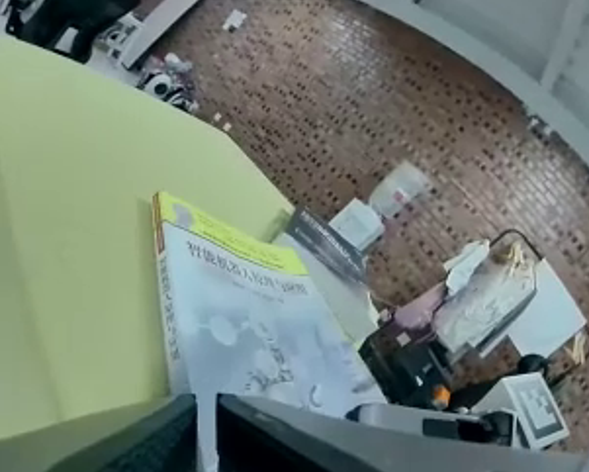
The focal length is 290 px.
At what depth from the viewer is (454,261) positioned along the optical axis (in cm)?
203.4

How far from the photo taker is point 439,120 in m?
2.575

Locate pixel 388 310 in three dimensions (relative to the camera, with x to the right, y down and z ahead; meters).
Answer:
(0.822, 0.624, 2.572)

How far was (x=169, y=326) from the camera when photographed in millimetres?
162

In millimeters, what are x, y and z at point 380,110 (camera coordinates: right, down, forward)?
(839, -1162, 2775)

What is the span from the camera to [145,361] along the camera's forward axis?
0.138 metres

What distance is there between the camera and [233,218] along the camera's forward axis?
1.246 feet

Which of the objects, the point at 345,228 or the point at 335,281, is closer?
the point at 335,281

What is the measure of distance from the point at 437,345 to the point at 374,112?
2057 mm

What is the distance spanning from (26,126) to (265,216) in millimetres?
355

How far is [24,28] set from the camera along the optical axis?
997mm

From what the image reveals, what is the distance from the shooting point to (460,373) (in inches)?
87.61

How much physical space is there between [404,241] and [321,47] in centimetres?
221.0

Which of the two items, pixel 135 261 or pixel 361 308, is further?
pixel 361 308

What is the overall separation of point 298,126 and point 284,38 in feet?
4.022

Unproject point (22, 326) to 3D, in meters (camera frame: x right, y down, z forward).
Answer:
(-0.124, 0.042, 0.096)

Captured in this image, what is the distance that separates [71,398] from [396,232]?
8.910 feet

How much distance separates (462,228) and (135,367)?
2.732m

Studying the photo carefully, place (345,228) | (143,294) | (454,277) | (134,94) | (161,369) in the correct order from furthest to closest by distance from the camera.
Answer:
(345,228) > (454,277) > (134,94) > (143,294) > (161,369)

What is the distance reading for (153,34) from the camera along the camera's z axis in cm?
381.1

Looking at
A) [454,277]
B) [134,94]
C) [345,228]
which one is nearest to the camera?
[134,94]

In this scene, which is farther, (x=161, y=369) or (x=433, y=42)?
(x=433, y=42)

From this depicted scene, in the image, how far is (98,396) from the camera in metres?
0.103
